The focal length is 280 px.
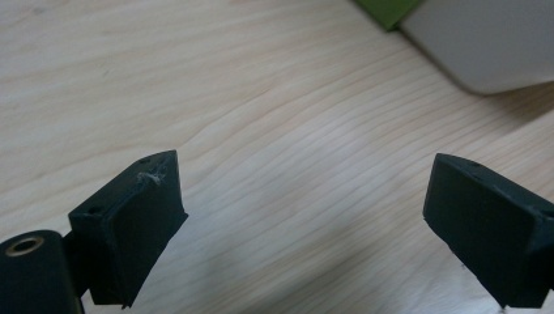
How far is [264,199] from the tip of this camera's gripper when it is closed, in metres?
0.03

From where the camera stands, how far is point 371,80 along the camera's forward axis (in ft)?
0.56

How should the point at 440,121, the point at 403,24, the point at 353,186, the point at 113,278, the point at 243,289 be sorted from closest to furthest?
1. the point at 113,278
2. the point at 243,289
3. the point at 353,186
4. the point at 440,121
5. the point at 403,24

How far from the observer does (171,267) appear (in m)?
0.12

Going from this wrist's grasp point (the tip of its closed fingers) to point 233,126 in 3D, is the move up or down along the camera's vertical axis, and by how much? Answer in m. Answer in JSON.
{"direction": "up", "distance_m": 0.024}

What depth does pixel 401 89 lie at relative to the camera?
0.17 metres

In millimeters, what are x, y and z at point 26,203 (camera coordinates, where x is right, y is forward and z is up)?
(-116, 131, -21)

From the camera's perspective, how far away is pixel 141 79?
17.1cm

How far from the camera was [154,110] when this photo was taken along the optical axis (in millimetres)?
159

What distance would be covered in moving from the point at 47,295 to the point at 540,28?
0.609ft

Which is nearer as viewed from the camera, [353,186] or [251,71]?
[353,186]

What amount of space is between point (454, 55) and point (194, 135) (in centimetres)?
15.3

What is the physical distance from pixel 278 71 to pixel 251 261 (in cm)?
11.3

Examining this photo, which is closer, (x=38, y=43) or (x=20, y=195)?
(x=20, y=195)

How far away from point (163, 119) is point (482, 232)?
148 millimetres

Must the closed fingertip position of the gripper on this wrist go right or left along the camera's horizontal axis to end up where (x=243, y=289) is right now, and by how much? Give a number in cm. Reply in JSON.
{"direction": "left", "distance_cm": 2.3}

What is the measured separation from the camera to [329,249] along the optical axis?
121 mm

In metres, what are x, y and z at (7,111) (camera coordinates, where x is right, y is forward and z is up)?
(-0.150, 0.157, 0.025)

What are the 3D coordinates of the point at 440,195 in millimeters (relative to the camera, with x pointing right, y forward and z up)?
(45, 78, -11)

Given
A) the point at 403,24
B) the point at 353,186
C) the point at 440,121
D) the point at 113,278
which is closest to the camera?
the point at 113,278

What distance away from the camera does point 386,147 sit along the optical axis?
5.83 inches

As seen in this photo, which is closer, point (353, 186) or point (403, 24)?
point (353, 186)

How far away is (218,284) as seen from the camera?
0.376ft

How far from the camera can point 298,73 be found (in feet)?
0.57

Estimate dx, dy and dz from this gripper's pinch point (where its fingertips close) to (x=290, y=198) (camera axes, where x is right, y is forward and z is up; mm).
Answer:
(-3, 20, -12)

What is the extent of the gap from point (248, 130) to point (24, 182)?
4.39 inches
